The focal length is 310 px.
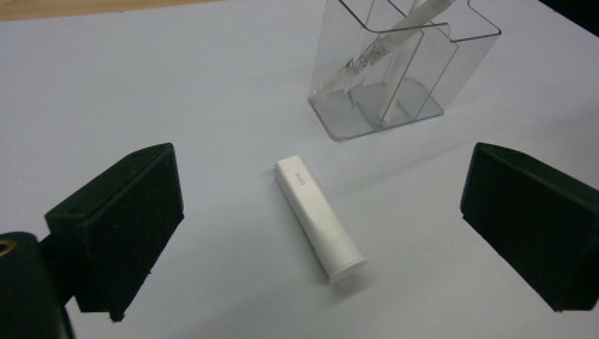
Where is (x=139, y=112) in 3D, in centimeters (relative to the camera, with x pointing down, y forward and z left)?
(-4.9, 26.0, 13.7)

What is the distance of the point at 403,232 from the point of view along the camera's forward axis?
22.1 cm

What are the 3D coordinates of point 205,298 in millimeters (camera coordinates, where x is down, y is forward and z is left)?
(76, 180, 56)

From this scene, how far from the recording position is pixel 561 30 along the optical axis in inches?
17.33

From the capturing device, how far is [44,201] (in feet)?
0.669

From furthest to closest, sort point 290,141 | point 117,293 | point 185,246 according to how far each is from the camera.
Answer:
point 290,141 → point 185,246 → point 117,293

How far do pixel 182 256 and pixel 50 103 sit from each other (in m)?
0.185

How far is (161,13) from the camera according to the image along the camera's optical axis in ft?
1.154

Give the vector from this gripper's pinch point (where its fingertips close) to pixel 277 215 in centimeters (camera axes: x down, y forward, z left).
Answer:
(3.0, 10.6, 2.5)

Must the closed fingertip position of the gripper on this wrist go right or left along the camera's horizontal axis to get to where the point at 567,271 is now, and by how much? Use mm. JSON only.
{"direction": "right", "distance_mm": 45}

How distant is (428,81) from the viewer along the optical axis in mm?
245

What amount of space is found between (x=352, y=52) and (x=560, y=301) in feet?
0.577

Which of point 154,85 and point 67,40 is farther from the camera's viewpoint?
point 67,40

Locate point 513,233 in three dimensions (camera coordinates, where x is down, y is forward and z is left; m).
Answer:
(0.016, 0.074, -0.052)

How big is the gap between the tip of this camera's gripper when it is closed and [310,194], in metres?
0.097

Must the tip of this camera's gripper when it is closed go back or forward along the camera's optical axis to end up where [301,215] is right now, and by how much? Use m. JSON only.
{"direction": "forward", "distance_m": 0.094}

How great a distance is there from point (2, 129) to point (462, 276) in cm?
35.6

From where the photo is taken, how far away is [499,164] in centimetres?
7.7

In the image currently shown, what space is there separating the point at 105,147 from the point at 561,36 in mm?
582

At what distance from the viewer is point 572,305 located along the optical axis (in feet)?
0.208

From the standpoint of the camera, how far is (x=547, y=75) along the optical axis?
36.7 cm

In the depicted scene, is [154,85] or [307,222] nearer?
[307,222]

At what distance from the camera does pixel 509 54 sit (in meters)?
0.387

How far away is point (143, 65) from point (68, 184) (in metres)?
0.139

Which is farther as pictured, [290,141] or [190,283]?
[290,141]

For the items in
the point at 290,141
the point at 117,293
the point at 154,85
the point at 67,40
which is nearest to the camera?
the point at 117,293

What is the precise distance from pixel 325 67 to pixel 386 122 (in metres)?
0.074
